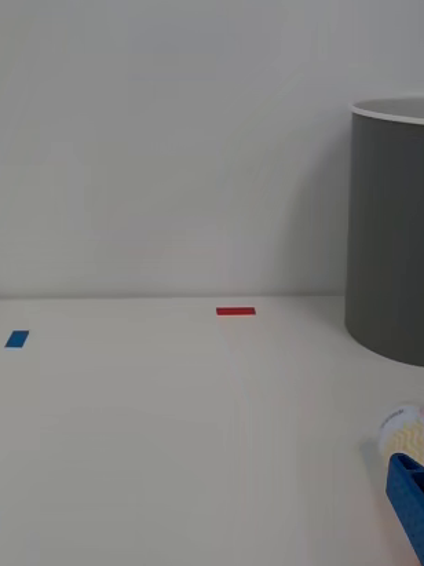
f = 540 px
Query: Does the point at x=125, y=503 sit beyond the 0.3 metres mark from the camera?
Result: yes
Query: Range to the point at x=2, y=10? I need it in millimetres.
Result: 535 millimetres
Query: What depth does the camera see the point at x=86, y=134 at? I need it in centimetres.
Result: 59.0 centimetres
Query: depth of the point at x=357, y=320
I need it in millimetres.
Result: 575 millimetres
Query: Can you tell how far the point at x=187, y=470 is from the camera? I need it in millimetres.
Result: 395 millimetres
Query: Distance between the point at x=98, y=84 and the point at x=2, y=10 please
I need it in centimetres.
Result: 11.1 centimetres
